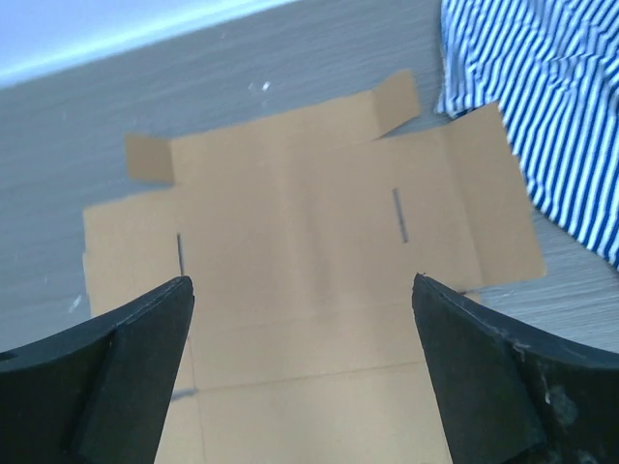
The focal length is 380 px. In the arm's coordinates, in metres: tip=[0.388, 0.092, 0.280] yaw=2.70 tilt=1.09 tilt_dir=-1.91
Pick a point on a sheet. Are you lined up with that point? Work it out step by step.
Sheet: at (309, 222)
Where the gripper would land, going straight down: (348, 302)
Error right in the image ≈ -0.040 m
Error up in the image ≈ 0.087 m
Image right, in the arm's axes = (cos(yaw), sin(yaw)) = (cos(2.70), sin(2.70)) = (-0.904, 0.427)
Image up, in the arm's axes = (-sin(yaw), cos(yaw)) = (-0.427, -0.904)
Move = error right * image right + error up * image up = -0.040 * (-0.904, 0.427) + 0.087 * (-0.427, -0.904) = (-0.001, -0.096) m
New position = tip + move = (0.388, 0.092) + (-0.001, -0.096) = (0.387, -0.004) m
Distance to move = sqrt((-0.001)^2 + (-0.096)^2) = 0.096 m
Lined up (within 0.02 m)? 0.096 >= 0.02, so no
